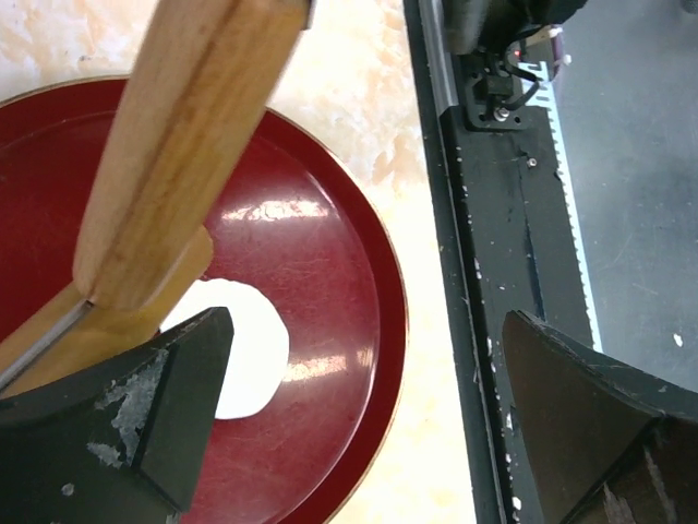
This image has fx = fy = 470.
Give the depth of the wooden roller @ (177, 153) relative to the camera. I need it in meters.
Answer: approximately 0.092 m
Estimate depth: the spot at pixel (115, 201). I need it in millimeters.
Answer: approximately 104 mm
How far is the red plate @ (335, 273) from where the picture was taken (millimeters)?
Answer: approximately 341 mm
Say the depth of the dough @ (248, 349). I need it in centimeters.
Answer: approximately 30.2 cm
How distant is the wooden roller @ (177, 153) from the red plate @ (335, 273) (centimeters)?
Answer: approximately 25.1 cm
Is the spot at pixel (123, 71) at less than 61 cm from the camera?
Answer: yep
